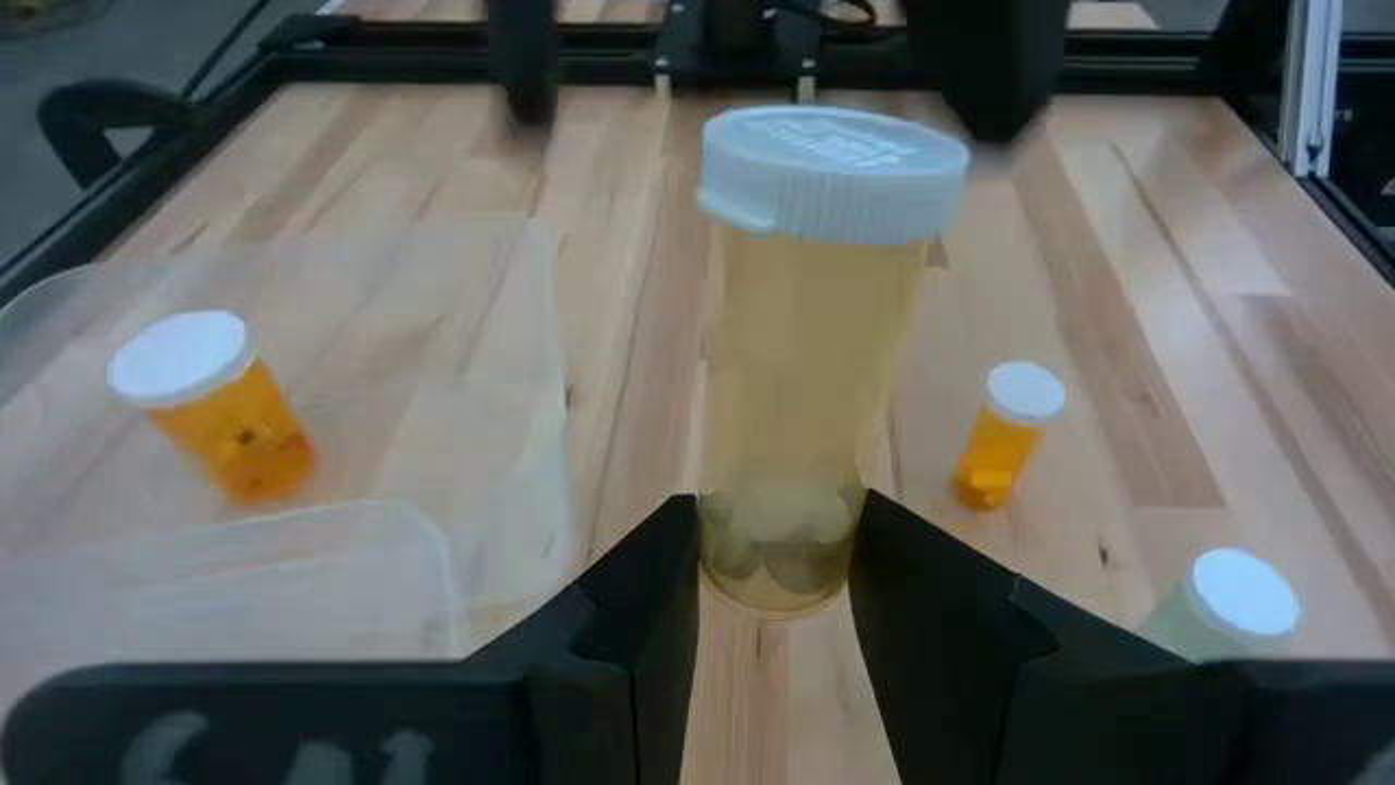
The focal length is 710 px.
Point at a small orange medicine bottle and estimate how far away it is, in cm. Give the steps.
Position in the image: (186, 371)
Edge pixels: (147, 328), (306, 474)
Size in pixels = √((306 - 147)² + (474 - 328)²) = 216 px
True size ≈ 8.0 cm
Depth = focal length × true size / size in pixels = 710 × 8.0 / 216 = 26.3 cm
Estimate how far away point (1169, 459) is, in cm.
30.5
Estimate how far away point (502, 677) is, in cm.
3.5
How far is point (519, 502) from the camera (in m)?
0.294
